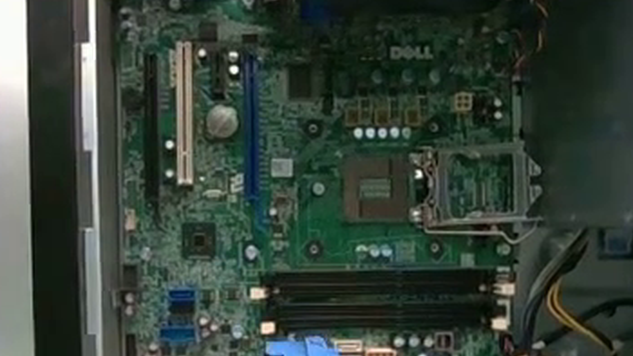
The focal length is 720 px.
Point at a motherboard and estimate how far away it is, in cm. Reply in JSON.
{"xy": [328, 178], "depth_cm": 44.3}
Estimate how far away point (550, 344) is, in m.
0.454
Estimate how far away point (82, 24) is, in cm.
29.0
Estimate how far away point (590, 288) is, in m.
0.455
